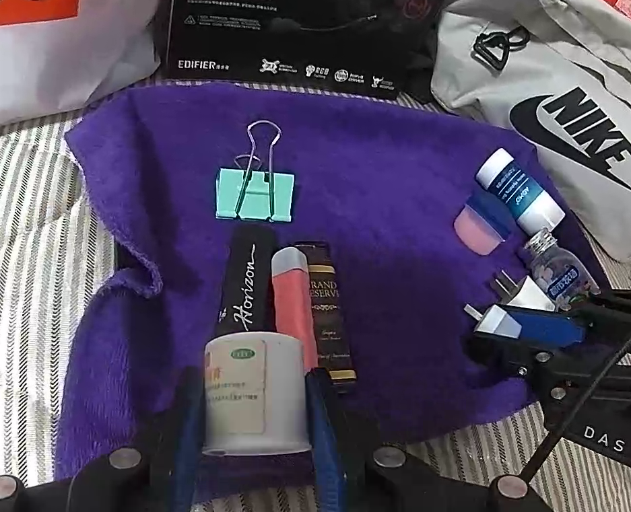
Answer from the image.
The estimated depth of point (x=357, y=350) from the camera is 7.9 inches.
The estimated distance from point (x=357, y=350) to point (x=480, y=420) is 3.2 inches.
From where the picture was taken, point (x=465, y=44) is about 12.6 inches away.
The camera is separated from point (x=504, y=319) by 8.3 inches.
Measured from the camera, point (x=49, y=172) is 8.2 inches away.
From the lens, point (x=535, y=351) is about 7.0 inches away.
